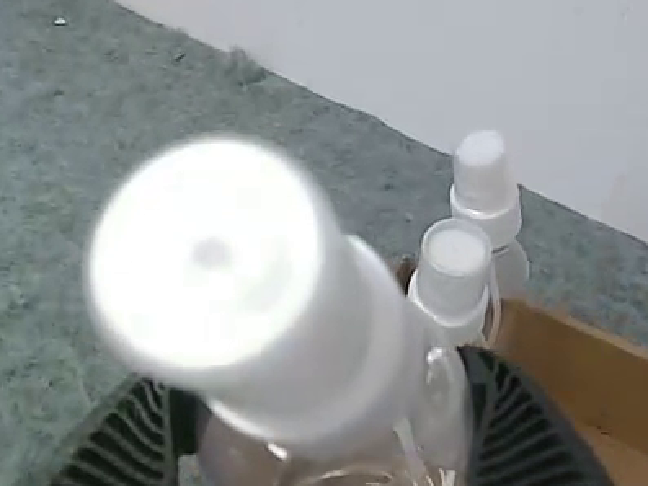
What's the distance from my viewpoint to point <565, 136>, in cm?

46.8 centimeters

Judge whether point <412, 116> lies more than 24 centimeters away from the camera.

yes

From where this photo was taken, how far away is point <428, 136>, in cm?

52.8 centimeters

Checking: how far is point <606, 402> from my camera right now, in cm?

33.6 centimeters

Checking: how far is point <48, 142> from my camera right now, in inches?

19.1 inches

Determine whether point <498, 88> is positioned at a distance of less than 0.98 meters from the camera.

yes

